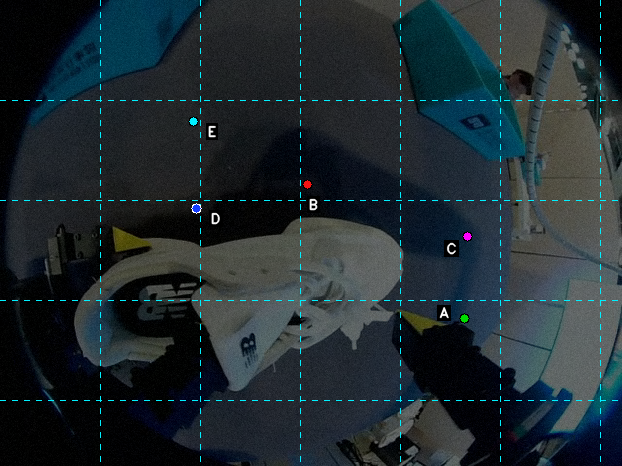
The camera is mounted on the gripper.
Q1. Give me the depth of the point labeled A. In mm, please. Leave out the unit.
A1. 402

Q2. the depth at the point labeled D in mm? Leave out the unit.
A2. 165

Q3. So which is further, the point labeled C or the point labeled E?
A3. point labeled C

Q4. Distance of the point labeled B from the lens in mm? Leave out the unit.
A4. 210

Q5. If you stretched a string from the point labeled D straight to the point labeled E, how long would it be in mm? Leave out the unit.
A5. 92

